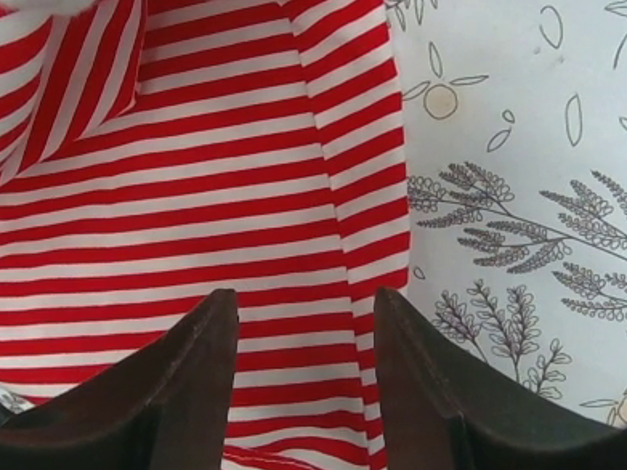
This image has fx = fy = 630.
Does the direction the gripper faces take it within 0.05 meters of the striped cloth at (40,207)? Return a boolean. false
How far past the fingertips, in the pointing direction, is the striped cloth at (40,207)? approx. 54 millimeters
